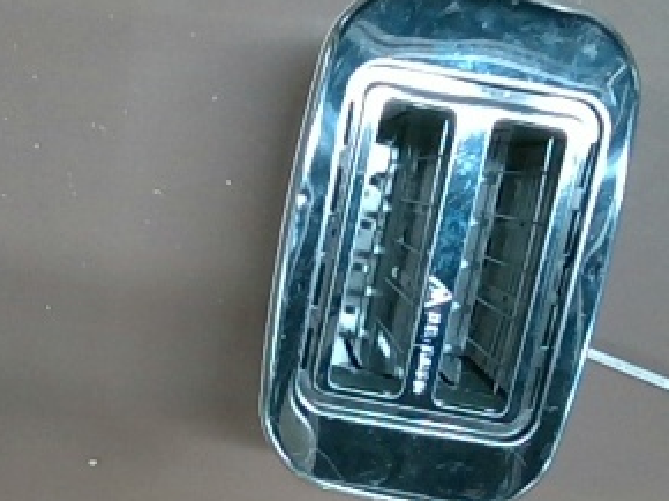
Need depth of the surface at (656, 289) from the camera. About 61.8 cm.
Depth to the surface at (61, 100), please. It's about 58.5 cm away.
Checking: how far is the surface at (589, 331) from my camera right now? 43.8 cm, roughly.
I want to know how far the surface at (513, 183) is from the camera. Estimated at 50.6 cm.
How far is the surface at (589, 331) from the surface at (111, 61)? The distance is about 34.5 cm.
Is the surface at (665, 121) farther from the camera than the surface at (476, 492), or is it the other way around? The surface at (665, 121), it's more distant.
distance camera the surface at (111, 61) Looks like 58.5 cm.
